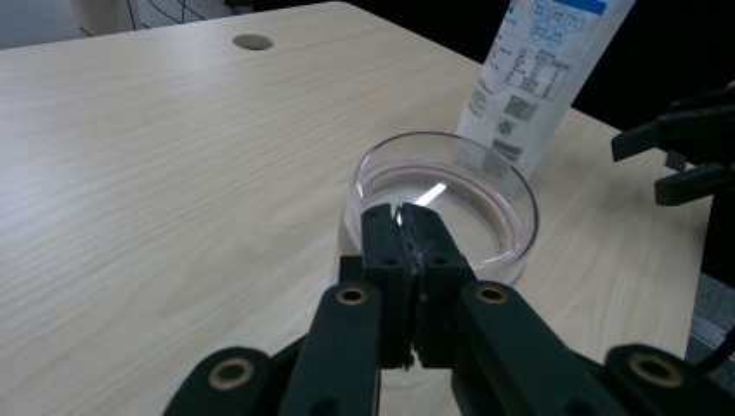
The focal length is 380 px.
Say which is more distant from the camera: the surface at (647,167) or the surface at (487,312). surface at (647,167)
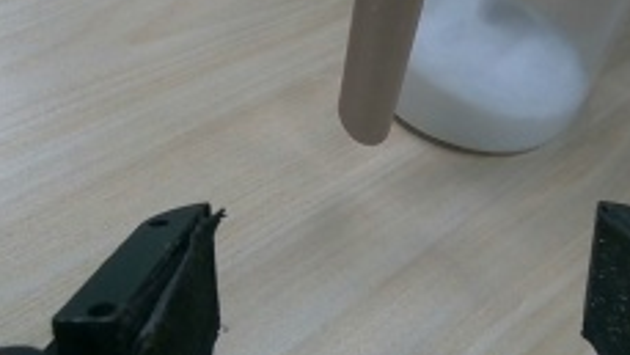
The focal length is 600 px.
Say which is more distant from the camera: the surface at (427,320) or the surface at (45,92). surface at (45,92)
